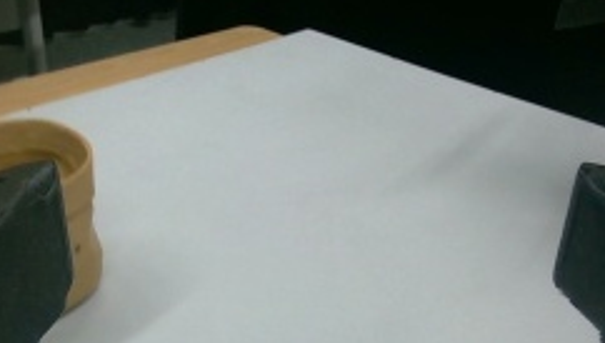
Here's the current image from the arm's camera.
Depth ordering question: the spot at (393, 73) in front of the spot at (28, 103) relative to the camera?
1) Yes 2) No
2)
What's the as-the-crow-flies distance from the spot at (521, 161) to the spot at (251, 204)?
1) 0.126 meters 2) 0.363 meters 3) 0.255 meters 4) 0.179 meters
3)
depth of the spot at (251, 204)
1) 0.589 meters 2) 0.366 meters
2)
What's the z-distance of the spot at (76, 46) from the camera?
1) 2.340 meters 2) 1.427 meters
1)
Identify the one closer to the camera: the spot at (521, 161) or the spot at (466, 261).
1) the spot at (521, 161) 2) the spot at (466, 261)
2)
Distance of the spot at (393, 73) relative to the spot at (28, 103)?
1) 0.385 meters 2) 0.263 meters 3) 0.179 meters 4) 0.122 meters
1)
